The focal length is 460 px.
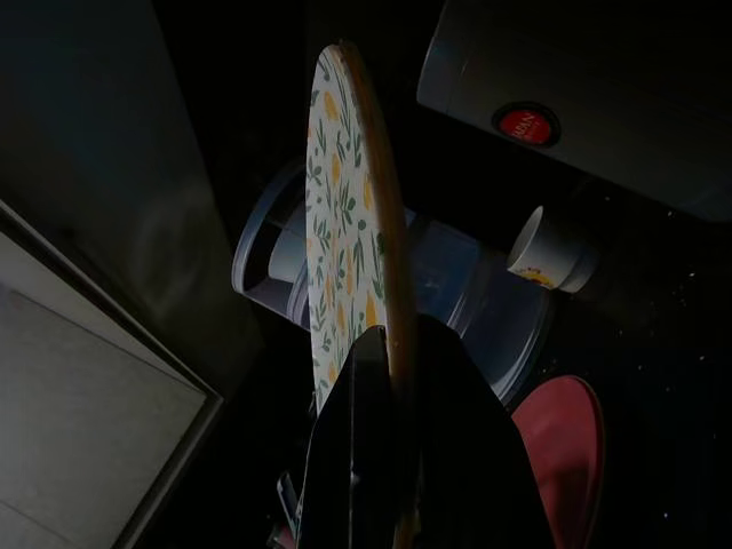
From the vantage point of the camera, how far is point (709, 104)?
0.907ft

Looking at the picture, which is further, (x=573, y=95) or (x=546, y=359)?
(x=546, y=359)

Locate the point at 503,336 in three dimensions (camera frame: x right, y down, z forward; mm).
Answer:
(178, 90, 583)

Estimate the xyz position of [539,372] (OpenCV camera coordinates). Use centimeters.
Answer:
(20.3, 12.3, 52.8)

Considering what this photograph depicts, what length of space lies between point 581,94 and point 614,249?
9.62 inches

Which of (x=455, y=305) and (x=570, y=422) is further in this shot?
(x=455, y=305)

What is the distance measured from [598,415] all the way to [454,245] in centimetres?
36.2

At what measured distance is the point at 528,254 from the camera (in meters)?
0.514

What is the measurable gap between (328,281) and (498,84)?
0.198 meters

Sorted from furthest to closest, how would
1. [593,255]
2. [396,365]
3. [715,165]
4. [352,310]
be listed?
[593,255] > [715,165] > [352,310] > [396,365]

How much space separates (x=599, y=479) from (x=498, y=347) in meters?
0.295

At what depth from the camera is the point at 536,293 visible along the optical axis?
1.949 feet

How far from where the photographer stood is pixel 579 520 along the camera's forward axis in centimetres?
28.3

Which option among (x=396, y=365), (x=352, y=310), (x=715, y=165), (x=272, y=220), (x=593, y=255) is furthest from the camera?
(x=272, y=220)

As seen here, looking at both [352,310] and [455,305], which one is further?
[455,305]

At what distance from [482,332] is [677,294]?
272 mm

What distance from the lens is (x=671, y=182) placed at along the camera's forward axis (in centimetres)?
31.3

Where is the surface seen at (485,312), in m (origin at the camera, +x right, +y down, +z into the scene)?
(0.157, 0.060, 0.591)

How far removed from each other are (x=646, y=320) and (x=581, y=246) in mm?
176

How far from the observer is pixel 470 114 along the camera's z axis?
0.338m

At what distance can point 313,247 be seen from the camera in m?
0.237

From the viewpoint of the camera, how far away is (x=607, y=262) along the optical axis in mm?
486

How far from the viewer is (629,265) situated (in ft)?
1.409
